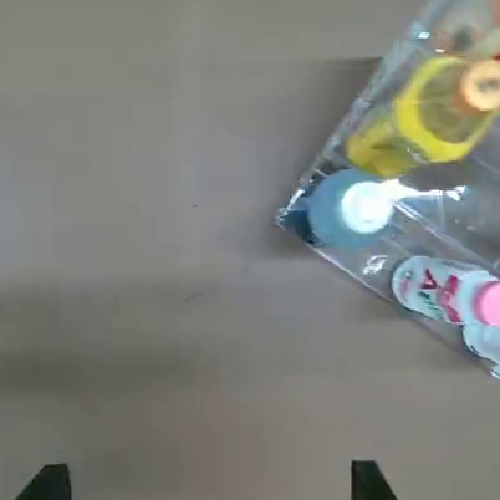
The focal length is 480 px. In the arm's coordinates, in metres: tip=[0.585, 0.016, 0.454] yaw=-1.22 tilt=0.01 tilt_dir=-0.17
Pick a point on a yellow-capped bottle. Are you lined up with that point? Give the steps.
Yellow-capped bottle: at (448, 105)
Where the gripper would land: (235, 301)
Error right in the image ≈ 0.134 m
Error up in the image ≈ 0.154 m
Image right, in the arm's axes = (cos(yaw), sin(yaw)) = (cos(-1.22), sin(-1.22)) = (0.344, -0.939)
Image up, in the arm's axes = (-sin(yaw), cos(yaw)) = (0.939, 0.344)
Move = error right × image right + error up × image up = 0.134 × (0.344, -0.939) + 0.154 × (0.939, 0.344) = (0.191, -0.073) m
Target = tip + move = (0.585, 0.016) + (0.191, -0.073) = (0.776, -0.057) m
Distance to move = √(0.191² + (-0.073)²) = 0.204 m
Lined up (within 0.02 m)? 0.204 ≥ 0.02, so no
